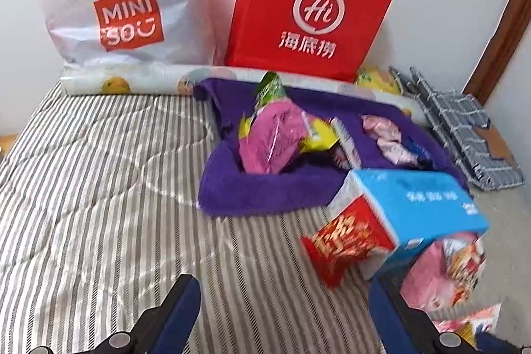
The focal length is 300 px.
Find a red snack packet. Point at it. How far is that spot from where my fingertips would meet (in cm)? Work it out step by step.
Where the fingertips would meet: at (283, 280), depth ≈ 13.1 cm
Red snack packet: at (353, 234), depth ≈ 23.1 cm
Forward = object depth − fingertip depth = 23.1 − 13.1 = 10.0 cm
Right of the fingertips ≈ 5.5 cm
Down from the fingertips ≈ -0.9 cm
Total distance = √(forward² + right² + down²) = √(10.0² + 5.5² + (-0.9)²) = 11.4 cm
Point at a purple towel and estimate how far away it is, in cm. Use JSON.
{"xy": [310, 181], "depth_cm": 26.8}
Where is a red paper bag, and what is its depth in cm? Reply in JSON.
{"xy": [313, 1], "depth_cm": 38.9}
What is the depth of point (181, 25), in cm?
33.9
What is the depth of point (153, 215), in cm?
23.8
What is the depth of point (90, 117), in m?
0.308
